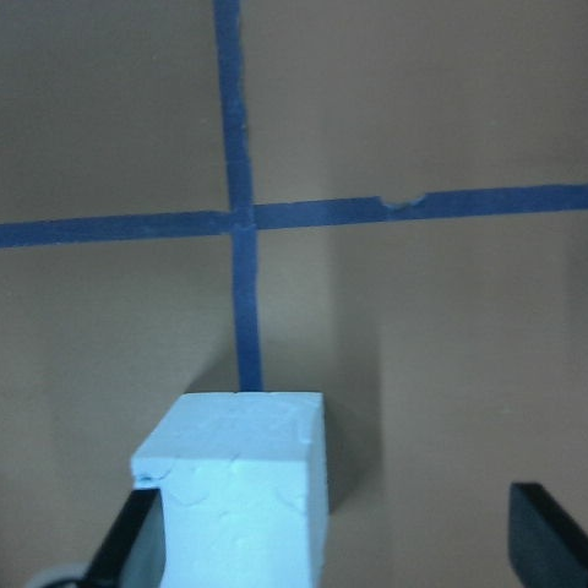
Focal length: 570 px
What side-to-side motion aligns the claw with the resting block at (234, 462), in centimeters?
3.0 centimeters left.

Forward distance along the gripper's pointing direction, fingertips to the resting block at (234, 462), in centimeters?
Around 2.6 centimeters.

